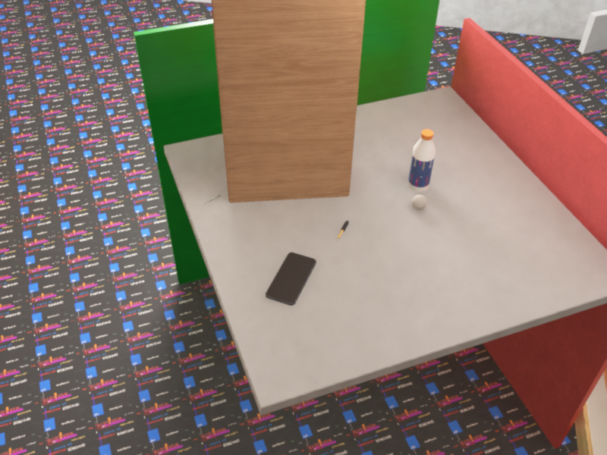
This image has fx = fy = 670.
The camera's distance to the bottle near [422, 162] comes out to 1.7 meters.
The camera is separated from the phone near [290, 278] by 1.6 meters.
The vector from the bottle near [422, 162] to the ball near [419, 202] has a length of 0.1 meters.
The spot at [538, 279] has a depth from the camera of 1.6 meters.
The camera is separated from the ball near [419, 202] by 1.7 meters.
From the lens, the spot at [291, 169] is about 1.7 meters away.
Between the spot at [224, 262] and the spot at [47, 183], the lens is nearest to the spot at [224, 262].
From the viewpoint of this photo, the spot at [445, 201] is 1.8 meters away.
